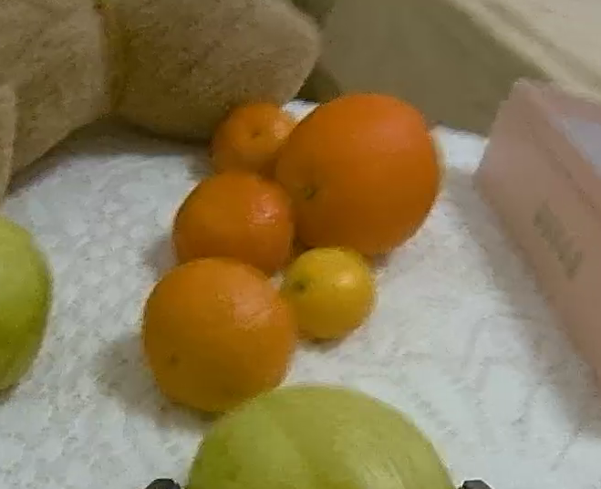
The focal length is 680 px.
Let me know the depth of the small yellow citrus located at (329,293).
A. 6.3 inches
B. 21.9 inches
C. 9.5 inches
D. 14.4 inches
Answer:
C
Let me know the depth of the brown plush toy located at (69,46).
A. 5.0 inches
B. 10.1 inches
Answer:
B
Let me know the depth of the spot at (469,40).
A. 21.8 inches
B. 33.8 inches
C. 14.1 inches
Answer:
B
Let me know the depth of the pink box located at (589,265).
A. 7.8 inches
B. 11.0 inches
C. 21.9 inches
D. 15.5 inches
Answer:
B
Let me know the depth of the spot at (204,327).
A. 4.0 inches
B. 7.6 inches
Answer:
B
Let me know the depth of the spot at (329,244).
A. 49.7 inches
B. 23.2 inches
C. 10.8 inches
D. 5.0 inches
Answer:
C
